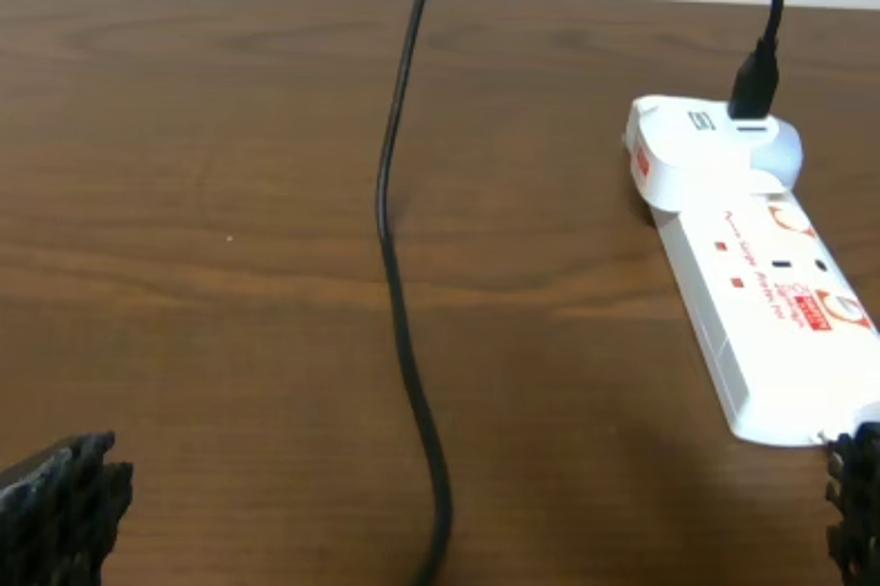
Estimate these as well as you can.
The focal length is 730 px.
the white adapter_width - 6.5 cm
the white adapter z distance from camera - 25.1 cm
